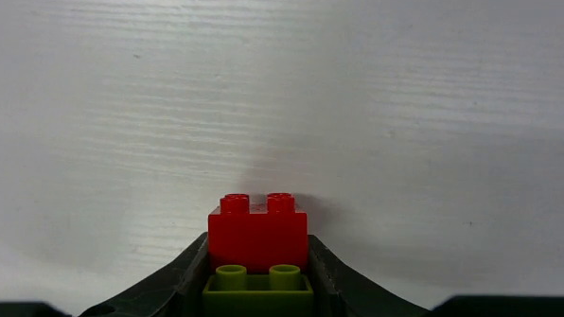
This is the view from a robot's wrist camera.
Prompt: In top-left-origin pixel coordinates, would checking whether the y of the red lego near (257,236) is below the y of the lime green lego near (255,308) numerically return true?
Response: yes

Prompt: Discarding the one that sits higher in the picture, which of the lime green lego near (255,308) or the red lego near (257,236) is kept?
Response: the lime green lego

